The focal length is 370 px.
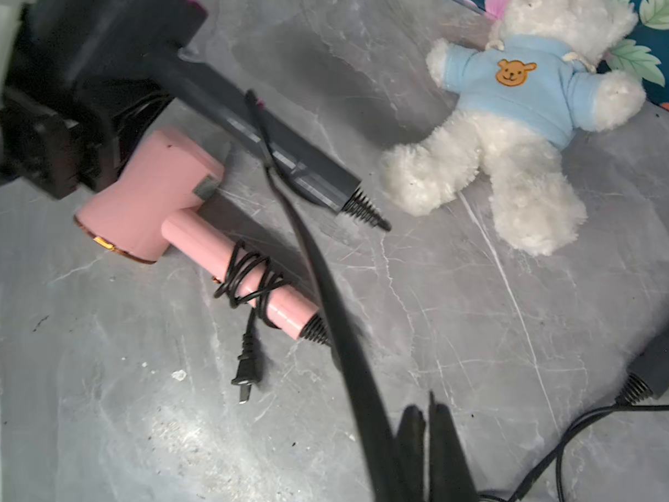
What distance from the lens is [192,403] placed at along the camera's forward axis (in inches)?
16.12

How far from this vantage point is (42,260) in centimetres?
47.2

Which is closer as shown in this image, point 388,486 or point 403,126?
point 388,486

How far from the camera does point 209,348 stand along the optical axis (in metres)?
0.418

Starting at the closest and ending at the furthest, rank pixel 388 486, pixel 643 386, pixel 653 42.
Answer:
pixel 388 486 → pixel 643 386 → pixel 653 42

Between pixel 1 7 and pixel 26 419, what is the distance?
1.201 ft

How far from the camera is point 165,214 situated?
39.3cm

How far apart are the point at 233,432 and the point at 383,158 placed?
0.281 m

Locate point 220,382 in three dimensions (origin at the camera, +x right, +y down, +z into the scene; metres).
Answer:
(-0.105, 0.117, 0.408)

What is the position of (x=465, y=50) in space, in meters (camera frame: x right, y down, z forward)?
(0.144, -0.206, 0.371)

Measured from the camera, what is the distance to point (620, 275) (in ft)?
1.128

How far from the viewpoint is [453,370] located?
36.3cm

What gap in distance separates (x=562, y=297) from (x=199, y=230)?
0.371 meters

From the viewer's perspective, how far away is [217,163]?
0.413m

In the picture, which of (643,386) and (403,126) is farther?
(403,126)

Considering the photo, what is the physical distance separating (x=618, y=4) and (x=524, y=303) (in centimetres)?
30.6

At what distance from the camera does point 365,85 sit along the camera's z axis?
444mm

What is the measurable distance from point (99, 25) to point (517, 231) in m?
0.303

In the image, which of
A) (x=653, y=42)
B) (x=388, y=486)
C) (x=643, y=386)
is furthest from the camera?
(x=653, y=42)

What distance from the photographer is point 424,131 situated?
1.370ft

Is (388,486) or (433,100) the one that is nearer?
(388,486)

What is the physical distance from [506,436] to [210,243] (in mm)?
331

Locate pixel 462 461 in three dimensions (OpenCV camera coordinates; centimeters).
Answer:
(2.7, 4.0, 7.5)
